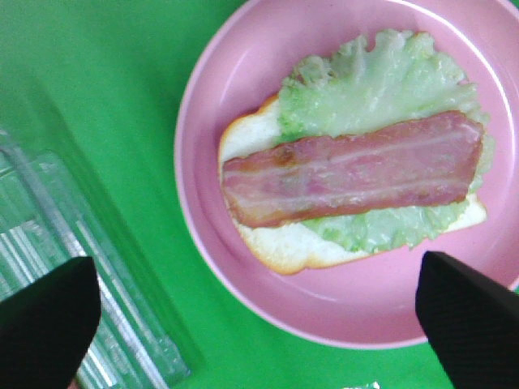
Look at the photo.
Input: Which way — left or right — should the gripper slide to avoid the sandwich?
Output: Left
Input: In the image, to move the sandwich to the plate @ (x=355, y=304), is the direction down or up?
Output: Down
Input: Right or left — which way should the gripper go to back away from the plate @ (x=355, y=304)?
Output: Left
Input: After a forward step of 0.2 m, would the gripper's fingertips sit beyond the plate @ (x=355, y=304)?
Output: Yes
